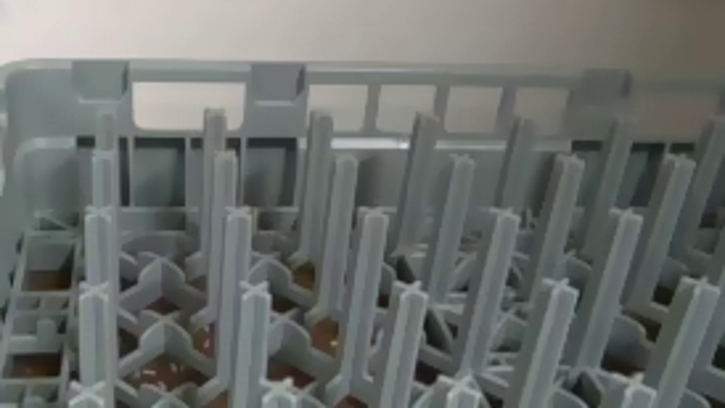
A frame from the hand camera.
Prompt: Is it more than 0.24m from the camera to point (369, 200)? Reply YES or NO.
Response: YES

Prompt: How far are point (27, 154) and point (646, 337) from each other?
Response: Around 0.319m

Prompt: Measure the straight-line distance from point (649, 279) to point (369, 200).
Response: Around 0.154m

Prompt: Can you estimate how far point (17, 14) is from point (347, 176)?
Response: Around 0.262m

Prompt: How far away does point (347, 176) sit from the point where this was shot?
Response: Around 0.469m

